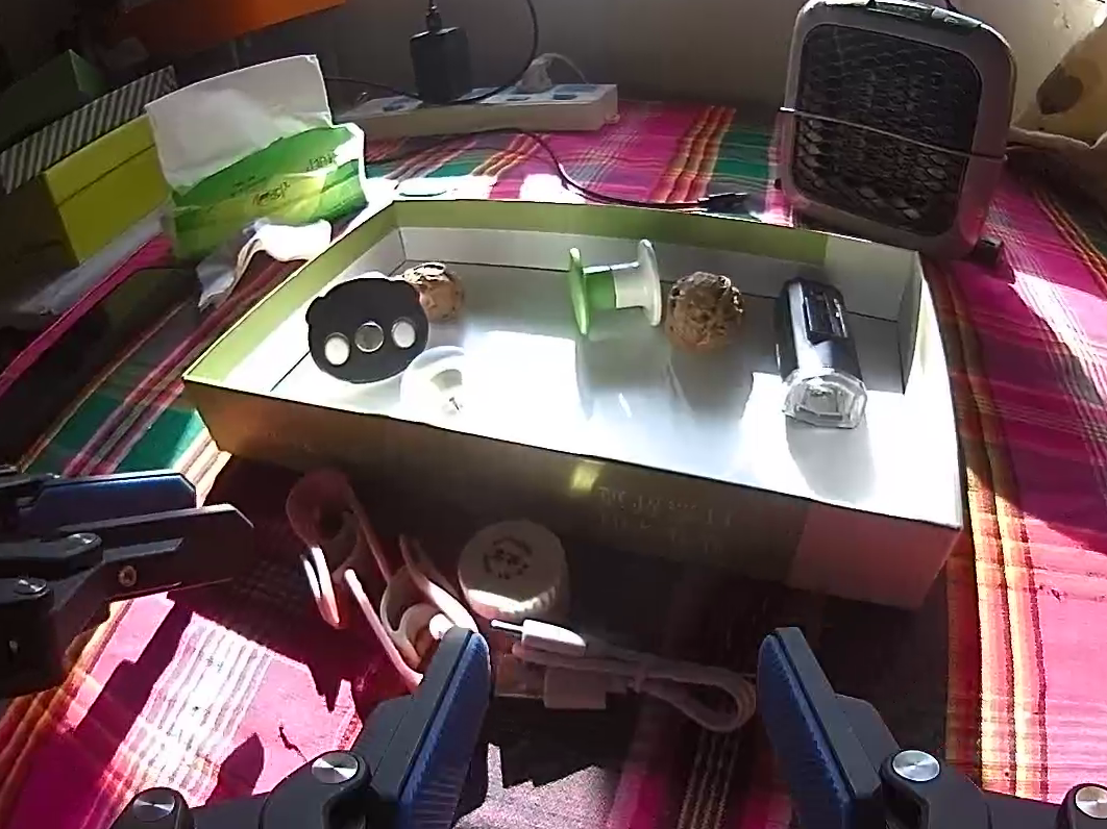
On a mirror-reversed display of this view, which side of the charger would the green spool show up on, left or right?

left

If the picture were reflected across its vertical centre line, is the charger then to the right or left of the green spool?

right

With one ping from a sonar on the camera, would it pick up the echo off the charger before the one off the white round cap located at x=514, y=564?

no

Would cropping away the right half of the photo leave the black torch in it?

no

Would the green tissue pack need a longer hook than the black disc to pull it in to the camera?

yes

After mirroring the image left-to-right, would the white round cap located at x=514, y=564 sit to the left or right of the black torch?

right

